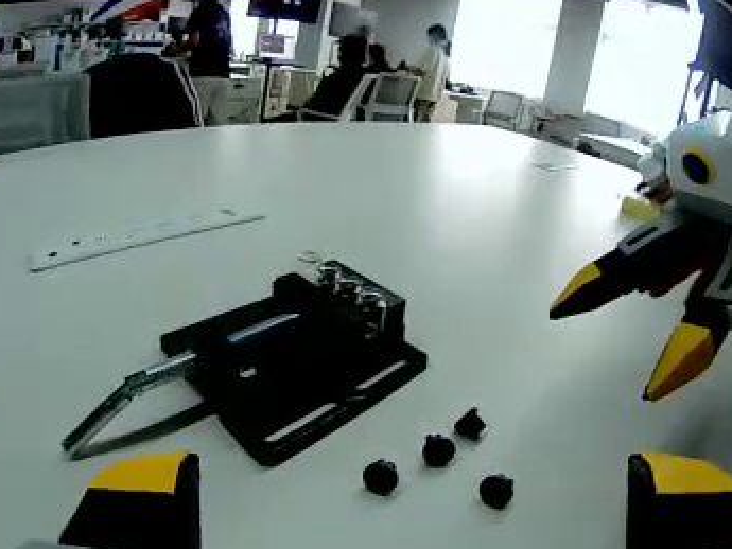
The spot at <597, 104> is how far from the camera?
approximately 4418 millimeters
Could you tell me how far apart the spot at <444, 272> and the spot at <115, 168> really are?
approximately 587 millimeters
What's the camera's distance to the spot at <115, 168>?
approximately 673 millimeters
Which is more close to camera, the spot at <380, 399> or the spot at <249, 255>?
the spot at <380, 399>
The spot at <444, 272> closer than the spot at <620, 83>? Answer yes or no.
yes
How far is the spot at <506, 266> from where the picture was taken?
approximately 507 millimeters
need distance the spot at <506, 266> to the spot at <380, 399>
approximately 285 millimeters
